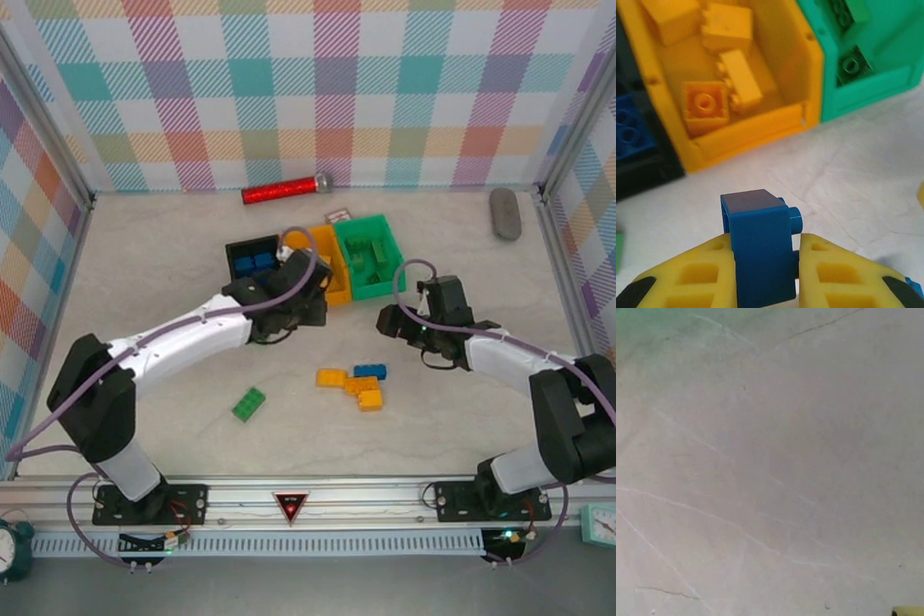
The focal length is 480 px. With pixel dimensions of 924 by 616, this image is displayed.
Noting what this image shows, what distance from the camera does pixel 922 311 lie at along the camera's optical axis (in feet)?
0.417

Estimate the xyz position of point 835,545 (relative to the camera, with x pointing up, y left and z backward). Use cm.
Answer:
(-2.2, -1.7, -13.4)

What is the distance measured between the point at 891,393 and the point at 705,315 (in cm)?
6.4

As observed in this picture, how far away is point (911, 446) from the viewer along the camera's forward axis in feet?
0.417

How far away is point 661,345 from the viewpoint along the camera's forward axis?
0.159m

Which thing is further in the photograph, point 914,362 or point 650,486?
point 650,486

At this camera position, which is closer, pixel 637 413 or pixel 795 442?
pixel 795 442

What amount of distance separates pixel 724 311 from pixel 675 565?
83 millimetres

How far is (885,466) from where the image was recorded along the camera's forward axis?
12.9 centimetres

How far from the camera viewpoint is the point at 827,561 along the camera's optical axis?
0.440 feet

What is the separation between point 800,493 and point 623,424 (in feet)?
0.224

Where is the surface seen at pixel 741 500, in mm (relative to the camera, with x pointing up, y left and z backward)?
(-11, 9, -145)

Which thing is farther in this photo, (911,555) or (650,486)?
(650,486)

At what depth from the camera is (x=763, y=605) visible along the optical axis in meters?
0.141

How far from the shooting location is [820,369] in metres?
0.137

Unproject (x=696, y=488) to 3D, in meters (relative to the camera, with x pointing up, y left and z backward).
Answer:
(-0.008, 0.024, -0.151)

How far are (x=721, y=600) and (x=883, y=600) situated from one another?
0.155 feet

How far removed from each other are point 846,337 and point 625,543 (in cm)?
9.8

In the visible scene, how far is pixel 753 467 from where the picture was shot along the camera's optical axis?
0.471 feet

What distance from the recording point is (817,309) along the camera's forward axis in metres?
0.138
